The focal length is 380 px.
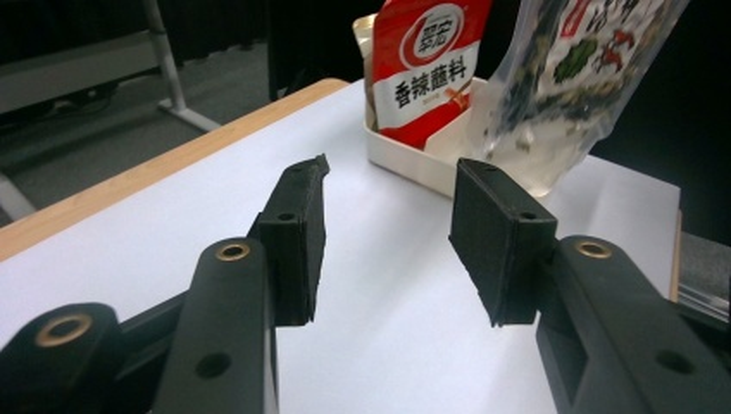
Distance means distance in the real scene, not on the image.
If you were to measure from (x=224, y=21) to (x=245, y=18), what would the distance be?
0.512 feet

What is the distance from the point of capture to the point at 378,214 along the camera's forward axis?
1.342 ft

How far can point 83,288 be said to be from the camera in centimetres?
31.5

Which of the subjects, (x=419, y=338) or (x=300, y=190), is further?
(x=419, y=338)

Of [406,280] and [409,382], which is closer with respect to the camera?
[409,382]

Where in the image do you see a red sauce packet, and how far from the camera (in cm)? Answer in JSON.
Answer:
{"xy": [423, 66], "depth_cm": 41.1}

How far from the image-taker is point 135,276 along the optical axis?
0.327 meters

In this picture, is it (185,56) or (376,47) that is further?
(185,56)

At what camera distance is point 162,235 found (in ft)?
1.201

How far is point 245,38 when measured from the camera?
250.6 centimetres

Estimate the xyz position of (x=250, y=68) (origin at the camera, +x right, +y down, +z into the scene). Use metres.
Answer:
(-0.714, -0.870, 2.330)

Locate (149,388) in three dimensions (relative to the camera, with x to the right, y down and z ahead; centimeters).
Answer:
(-3.8, 3.2, 6.5)

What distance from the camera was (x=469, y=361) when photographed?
0.289m

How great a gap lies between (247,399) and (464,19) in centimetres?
43.6

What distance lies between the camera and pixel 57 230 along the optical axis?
36.8cm

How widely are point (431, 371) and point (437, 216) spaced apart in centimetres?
17.5

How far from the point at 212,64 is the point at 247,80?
32.7 centimetres

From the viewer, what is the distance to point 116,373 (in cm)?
6.1
